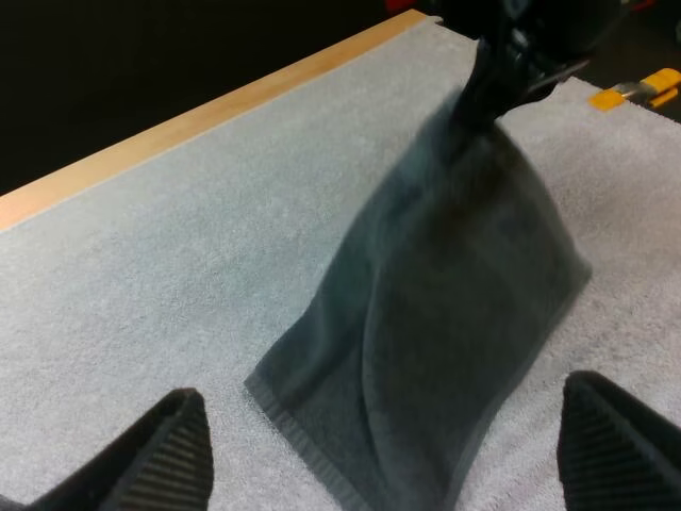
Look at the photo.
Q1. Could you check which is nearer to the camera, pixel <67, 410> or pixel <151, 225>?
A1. pixel <67, 410>

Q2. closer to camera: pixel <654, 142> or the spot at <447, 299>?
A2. spot at <447, 299>

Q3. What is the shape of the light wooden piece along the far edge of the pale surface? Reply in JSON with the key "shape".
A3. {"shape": "long straight strip"}

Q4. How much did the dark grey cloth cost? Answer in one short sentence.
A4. I can't tell its price from the photo.

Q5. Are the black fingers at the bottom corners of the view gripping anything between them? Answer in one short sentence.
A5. No, they are open with nothing gripped between them.

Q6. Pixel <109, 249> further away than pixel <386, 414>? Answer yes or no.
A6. Yes.

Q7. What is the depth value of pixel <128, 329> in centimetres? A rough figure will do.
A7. 53

